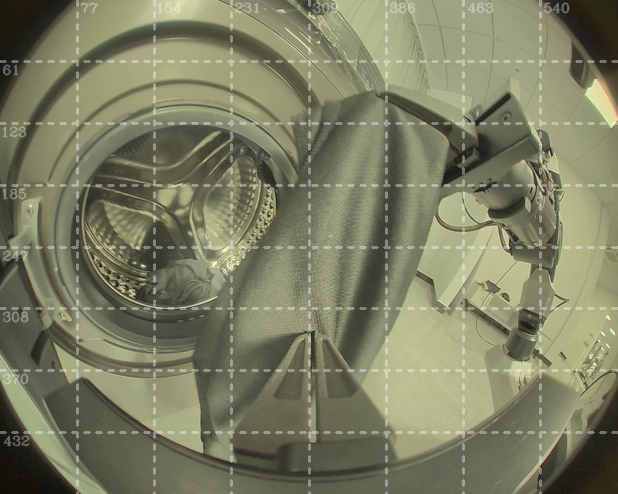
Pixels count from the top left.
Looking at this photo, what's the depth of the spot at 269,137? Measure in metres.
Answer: 0.157 m
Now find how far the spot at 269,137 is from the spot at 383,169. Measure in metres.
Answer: 0.131 m
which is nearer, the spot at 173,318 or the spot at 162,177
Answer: the spot at 173,318
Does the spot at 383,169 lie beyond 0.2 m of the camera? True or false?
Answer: false
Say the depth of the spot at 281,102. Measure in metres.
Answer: 0.146 m
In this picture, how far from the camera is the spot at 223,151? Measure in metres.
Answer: 0.368 m
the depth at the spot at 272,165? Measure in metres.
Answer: 0.204 m
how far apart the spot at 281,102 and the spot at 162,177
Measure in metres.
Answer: 0.326 m
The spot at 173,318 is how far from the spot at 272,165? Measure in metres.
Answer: 0.296 m
